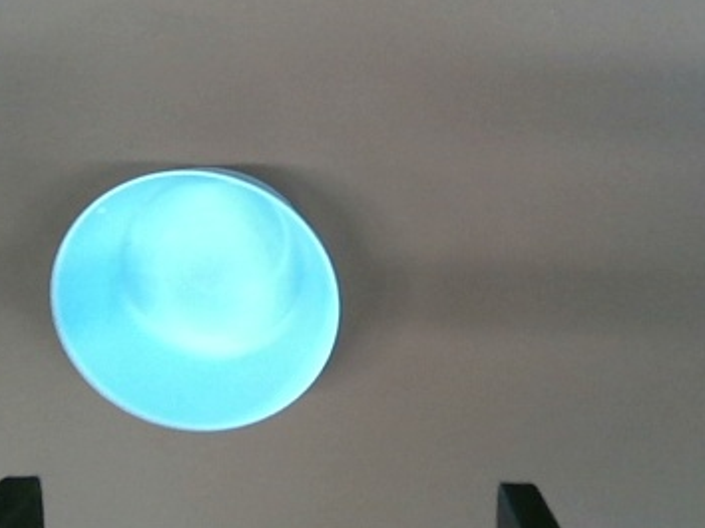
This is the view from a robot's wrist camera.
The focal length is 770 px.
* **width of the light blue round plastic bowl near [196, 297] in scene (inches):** 4.7
